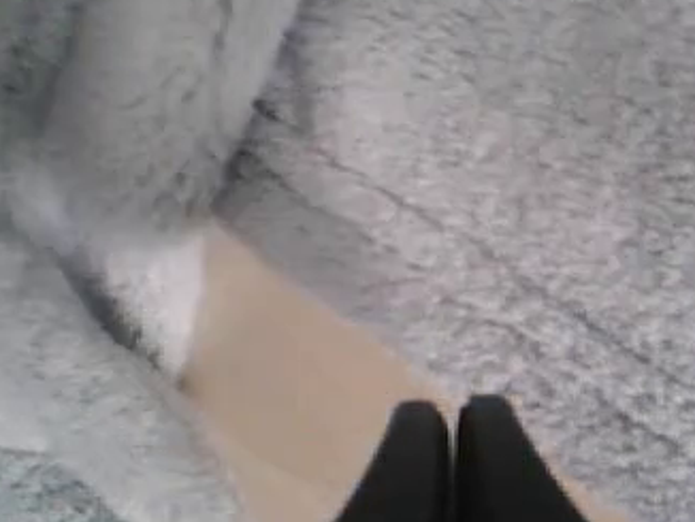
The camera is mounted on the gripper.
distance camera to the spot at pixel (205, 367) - 19.0 cm
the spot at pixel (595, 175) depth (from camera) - 11.6 cm
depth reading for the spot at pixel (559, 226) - 12.2 cm
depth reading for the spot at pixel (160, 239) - 16.1 cm
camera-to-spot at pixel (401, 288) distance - 14.2 cm
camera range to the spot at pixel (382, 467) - 10.0 cm
